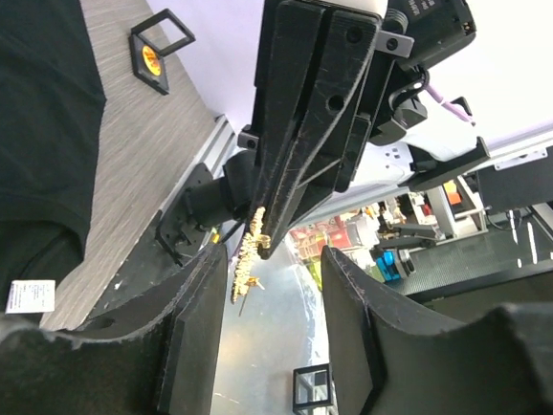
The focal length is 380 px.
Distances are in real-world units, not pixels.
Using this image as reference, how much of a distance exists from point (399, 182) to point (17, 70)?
47.3 cm

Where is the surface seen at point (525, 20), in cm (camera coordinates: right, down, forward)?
(42.6, -31.9, 62.6)

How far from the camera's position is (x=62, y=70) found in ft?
1.281

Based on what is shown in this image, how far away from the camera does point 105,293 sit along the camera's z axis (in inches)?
14.24

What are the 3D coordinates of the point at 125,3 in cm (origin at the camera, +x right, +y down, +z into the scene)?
(-23.1, -31.3, 56.9)

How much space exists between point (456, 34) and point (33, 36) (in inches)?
15.36

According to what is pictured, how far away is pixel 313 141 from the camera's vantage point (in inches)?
7.11

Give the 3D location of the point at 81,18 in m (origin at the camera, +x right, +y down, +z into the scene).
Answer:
(-0.236, -0.229, 0.451)

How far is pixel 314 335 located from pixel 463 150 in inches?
21.78

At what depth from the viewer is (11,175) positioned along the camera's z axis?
1.005 ft

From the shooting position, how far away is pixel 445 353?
4.5 centimetres

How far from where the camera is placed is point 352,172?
22.8cm

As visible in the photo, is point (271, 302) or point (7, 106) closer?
point (7, 106)

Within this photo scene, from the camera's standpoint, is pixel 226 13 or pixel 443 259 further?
pixel 443 259

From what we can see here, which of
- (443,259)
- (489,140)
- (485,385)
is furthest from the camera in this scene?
(443,259)

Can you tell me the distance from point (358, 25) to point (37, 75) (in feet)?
1.079

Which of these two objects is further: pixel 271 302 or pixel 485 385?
pixel 271 302

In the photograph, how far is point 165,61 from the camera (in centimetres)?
62.9

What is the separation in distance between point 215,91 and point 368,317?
2.460 feet

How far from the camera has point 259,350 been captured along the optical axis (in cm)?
60.4

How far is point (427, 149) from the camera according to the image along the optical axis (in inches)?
18.64

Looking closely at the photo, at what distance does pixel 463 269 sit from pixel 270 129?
4.941 meters

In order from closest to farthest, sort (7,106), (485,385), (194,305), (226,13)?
(485,385)
(194,305)
(7,106)
(226,13)
